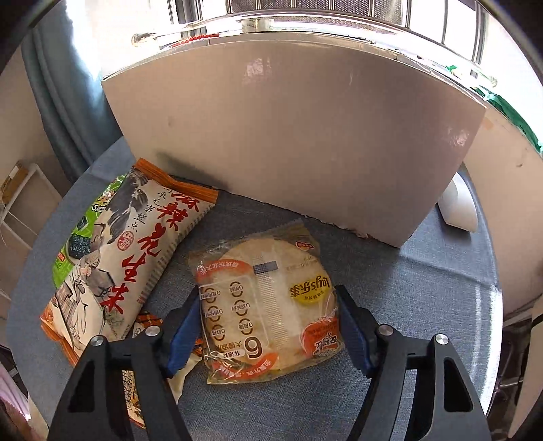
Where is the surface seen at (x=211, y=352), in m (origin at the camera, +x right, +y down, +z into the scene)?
(-0.028, 0.058, 0.089)

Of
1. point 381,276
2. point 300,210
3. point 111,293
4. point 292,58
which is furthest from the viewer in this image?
point 300,210

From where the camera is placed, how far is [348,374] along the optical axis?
94 millimetres

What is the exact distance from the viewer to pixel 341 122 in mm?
83

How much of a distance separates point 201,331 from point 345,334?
0.233 feet

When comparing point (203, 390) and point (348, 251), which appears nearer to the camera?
point (203, 390)

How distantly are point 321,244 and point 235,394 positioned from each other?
112mm

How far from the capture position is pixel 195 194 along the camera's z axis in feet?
0.477

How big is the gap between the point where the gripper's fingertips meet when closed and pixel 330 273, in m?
0.041

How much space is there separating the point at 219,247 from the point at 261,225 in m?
0.043

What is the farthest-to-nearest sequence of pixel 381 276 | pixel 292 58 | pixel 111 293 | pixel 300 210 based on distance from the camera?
pixel 300 210
pixel 381 276
pixel 111 293
pixel 292 58

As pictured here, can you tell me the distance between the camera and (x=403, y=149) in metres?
0.078

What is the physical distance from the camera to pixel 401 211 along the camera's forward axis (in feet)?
0.354

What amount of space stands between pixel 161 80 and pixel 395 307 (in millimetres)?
215

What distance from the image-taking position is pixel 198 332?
0.296 ft

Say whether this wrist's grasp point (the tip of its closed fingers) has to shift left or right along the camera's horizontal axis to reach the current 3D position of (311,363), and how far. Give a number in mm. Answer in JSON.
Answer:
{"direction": "right", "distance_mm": 21}

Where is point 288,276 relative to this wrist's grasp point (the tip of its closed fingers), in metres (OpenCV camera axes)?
(0.010, -0.015, -0.026)

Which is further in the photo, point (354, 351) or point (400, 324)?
point (400, 324)

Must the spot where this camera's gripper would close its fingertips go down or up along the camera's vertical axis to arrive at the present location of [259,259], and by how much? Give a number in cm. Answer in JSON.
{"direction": "up", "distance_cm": 2.4}

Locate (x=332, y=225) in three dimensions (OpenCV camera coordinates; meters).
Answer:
(0.048, -0.007, 0.149)

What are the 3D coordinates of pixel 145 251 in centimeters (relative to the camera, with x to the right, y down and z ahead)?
(-7.3, 1.0, 10.8)

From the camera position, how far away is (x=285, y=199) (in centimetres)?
14.8

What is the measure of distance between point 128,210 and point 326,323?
0.130 m

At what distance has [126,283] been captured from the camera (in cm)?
9.9

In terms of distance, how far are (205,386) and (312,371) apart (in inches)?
2.46

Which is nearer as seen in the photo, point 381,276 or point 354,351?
point 354,351

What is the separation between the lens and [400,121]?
0.068 metres
